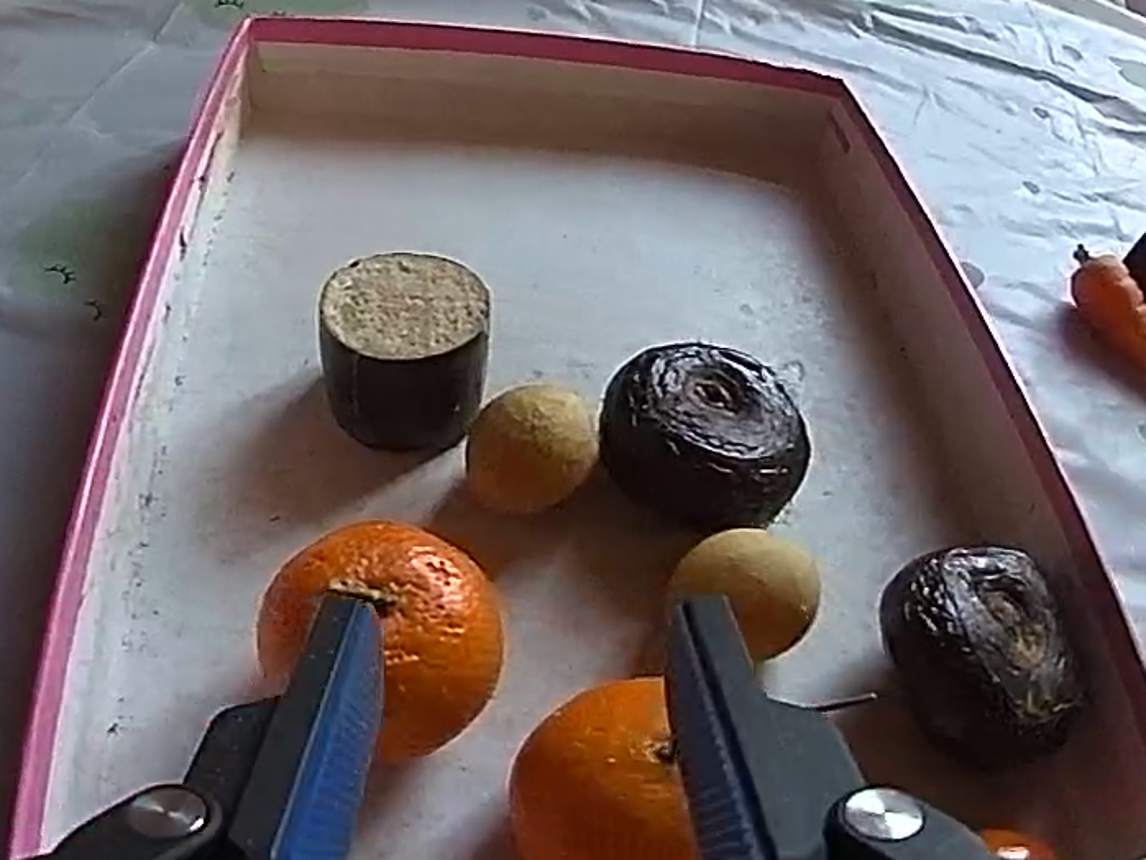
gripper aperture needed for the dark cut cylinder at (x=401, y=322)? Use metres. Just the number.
0.033
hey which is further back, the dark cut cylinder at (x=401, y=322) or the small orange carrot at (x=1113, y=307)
small orange carrot
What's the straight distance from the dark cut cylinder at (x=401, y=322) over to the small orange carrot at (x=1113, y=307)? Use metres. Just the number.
0.215
